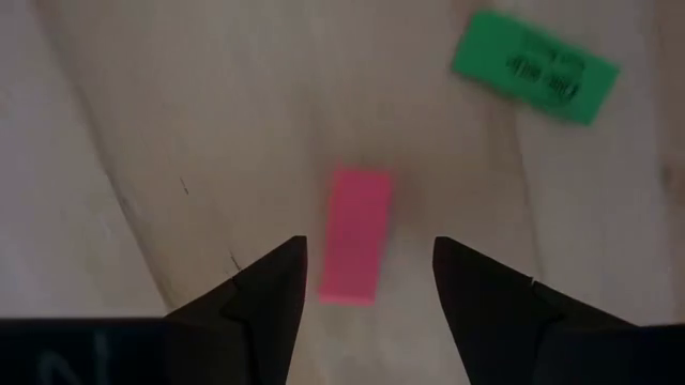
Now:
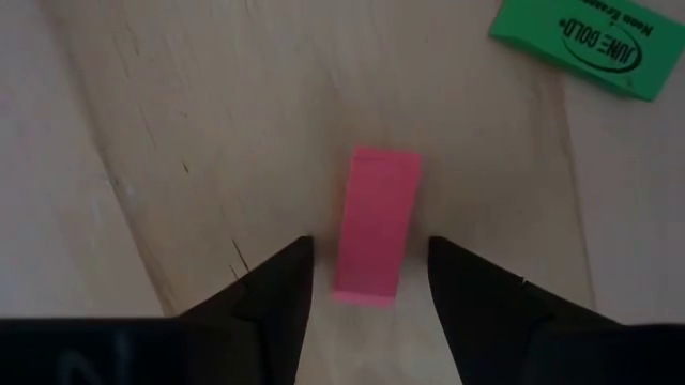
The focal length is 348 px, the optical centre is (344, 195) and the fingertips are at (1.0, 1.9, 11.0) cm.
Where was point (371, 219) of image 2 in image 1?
[352, 226]
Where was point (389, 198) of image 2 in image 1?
[366, 208]
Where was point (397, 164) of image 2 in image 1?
[373, 180]
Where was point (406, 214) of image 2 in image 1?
[382, 221]
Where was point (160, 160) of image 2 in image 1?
[163, 183]
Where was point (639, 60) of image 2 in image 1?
[576, 91]
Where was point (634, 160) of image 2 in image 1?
[578, 172]
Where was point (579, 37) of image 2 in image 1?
[525, 73]
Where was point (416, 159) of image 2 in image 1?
[390, 176]
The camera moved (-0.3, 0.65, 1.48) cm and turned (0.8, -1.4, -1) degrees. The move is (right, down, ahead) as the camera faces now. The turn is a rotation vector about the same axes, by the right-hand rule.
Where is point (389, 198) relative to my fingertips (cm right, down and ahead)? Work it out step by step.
Match in image 1: (366, 208)
Lens distortion: small
With the camera's turn undone = (366, 208) rotated by (-0.8, 1.4, 1) degrees = (374, 213)
Shift in x = 374 − 389 = -15 px
Pixels from centre = 374 − 344 = 30 px
Depth = (focal length × move right − pixels from centre × move ahead) / shift = (348 × (-0.3) − 30 × 1.48) / (-15) = (-104.4 − 44.4) / (-15) = -148.8 / (-15) = 9.9 cm
Right of the camera = (x − centre x) × depth / focal length = (389 − 344) × 9.9 / 348 = 1.3 cm
Down from the camera = (y − centre y) × depth / focal length = (198 − 195) × 9.9 / 348 = 0.1 cm
Offset = (right, down, depth) − fingertips = (1.3, 0.1, 9.9) − (1.0, 1.9, 11.0) = (0.3, -1.8, -1.1) cm
If I closed now, would that point be between the fingertips? no
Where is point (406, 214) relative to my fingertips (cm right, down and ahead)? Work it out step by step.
Match in image 1: (382, 221)
Lens distortion: small
With the camera's turn undone = (382, 221) rotated by (-0.8, 1.4, 1) degrees = (390, 227)
Shift in x = 390 − 406 = -16 px
Pixels from centre = 390 − 344 = 46 px
Depth = (focal length × move right − pixels from centre × move ahead) / shift = (348 × (-0.3) − 46 × 1.48) / (-16) = (-104.4 − 68.08) / (-16) = -172.48 / (-16) = 10.8 cm
Right of the camera = (x − centre x) × depth / focal length = (406 − 344) × 10.8 / 348 = 1.9 cm
Down from the camera = (y − centre y) × depth / focal length = (214 − 195) × 10.8 / 348 = 0.6 cm
Offset = (right, down, depth) − fingertips = (1.9, 0.6, 10.8) − (1.0, 1.9, 11.0) = (0.9, -1.3, -0.2) cm
If I closed now, would that point be between the fingertips? maybe
